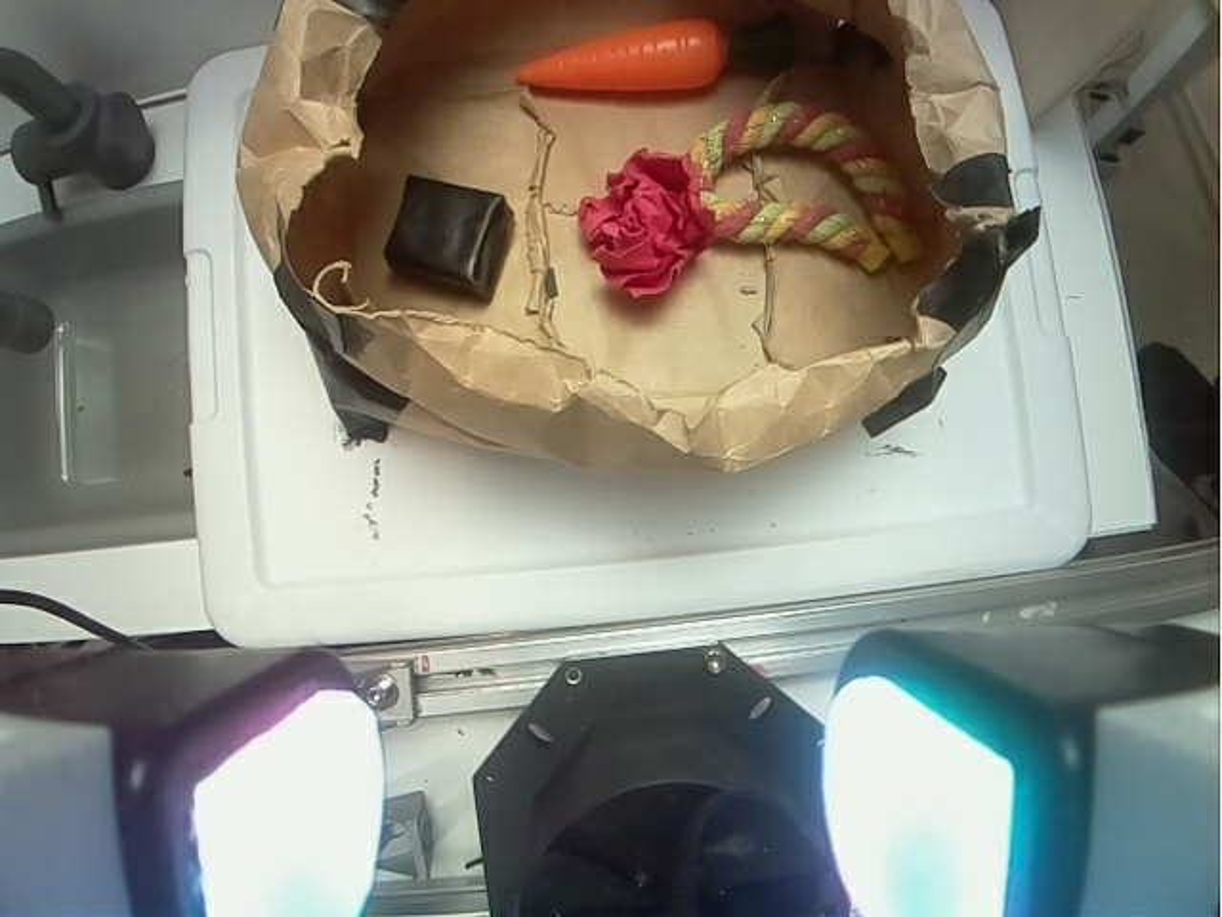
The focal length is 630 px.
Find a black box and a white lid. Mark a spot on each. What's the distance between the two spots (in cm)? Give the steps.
Black box: at (453, 237), depth: about 26.7 cm
White lid: at (631, 537), depth: about 28.1 cm
Difference across the image: about 15.0 cm
Depth difference = 28.1 - 26.7 = 1.4 cm
Total distance = sqrt(difference across the image^2 + depth difference^2) = sqrt(15.0^2 + 1.4^2) = 15.1 cm
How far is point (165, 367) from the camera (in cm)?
36.4
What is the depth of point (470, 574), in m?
0.28
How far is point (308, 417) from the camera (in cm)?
28.7
